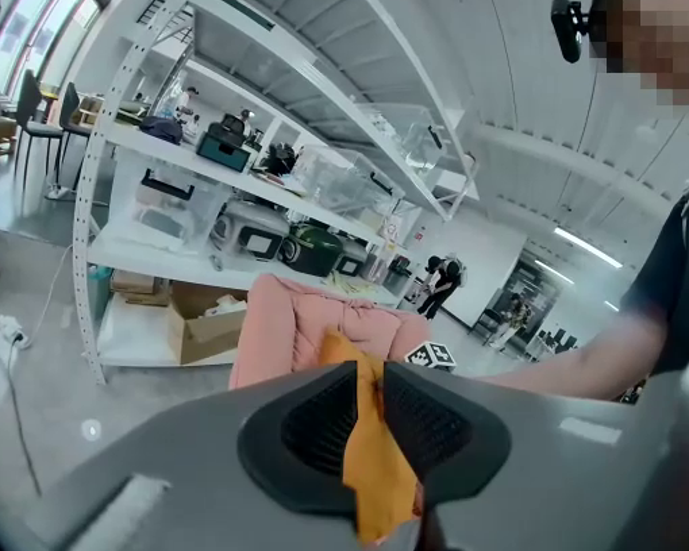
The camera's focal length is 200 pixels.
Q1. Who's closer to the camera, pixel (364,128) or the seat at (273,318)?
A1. seat at (273,318)

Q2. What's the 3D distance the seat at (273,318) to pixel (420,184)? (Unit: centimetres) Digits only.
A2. 112.8

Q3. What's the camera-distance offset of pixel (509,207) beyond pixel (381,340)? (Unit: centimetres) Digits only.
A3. 242.1

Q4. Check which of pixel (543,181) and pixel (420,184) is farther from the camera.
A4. pixel (543,181)

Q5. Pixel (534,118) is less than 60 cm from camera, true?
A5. No.

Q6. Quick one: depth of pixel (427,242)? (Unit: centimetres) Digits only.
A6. 167.6

